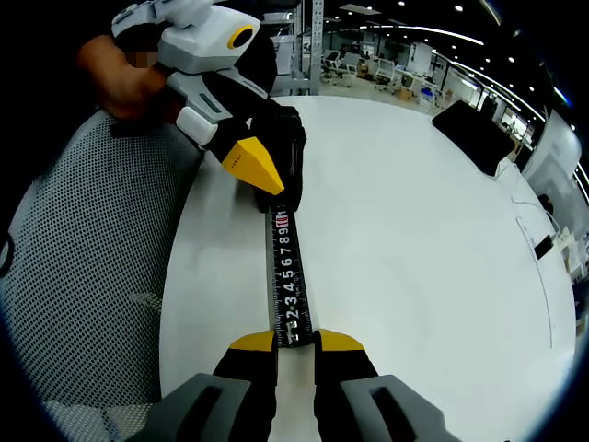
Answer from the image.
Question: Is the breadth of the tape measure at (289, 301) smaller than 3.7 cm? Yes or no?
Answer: Yes.

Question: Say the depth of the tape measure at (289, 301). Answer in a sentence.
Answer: Measured from the camera, the tape measure at (289, 301) is 12.3 cm away.

